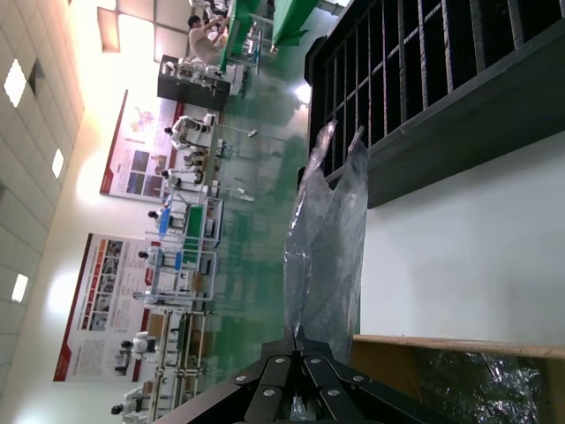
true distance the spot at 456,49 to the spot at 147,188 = 8.28 metres.
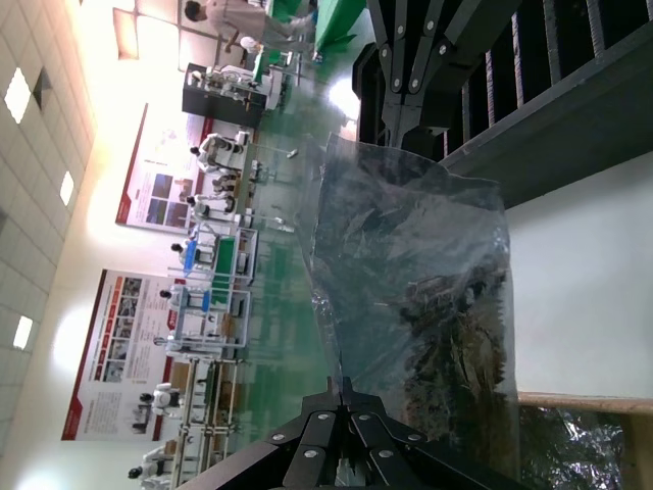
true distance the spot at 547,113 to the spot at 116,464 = 7.94 metres.
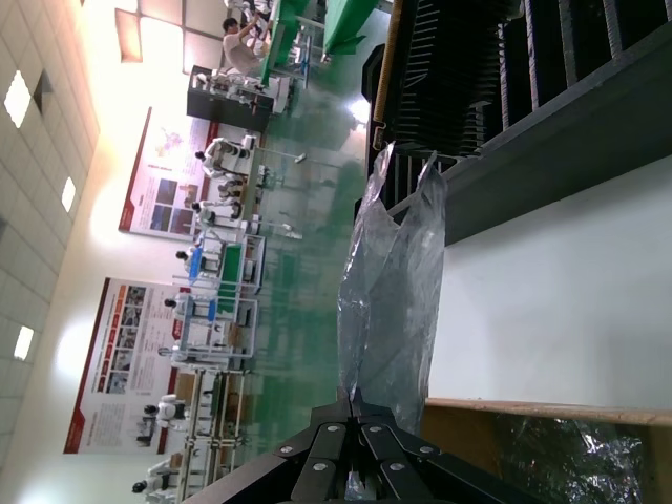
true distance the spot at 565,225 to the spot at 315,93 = 5.74 metres.
